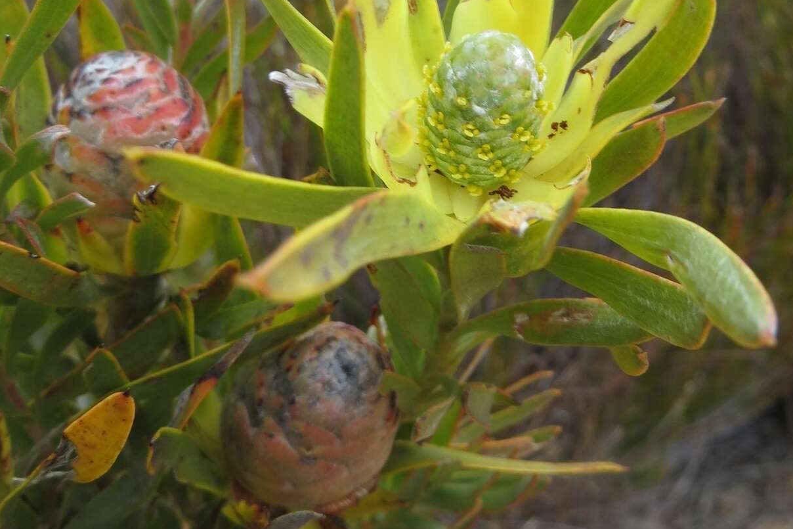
[request] Compute the norm of the vector from the leaf with chewed edge near <695, 269> to the yellow bract near <100, 436>. In inches, please. Just the number.
[reply] 3.1
[request] Compute the norm of the vector from the pale green cone center near <483, 111> to the reddish-brown seed cone near <311, 420>. In inches, please. Just the number.
[reply] 1.8
[request] Compute the norm of the vector from point <417, 36> to point <94, 447>. In inches, please. Just the number.
[reply] 2.8
[request] Compute the norm of the vector from point <324, 422> to point <149, 113>. In inches, please. Just the number.
[reply] 1.9
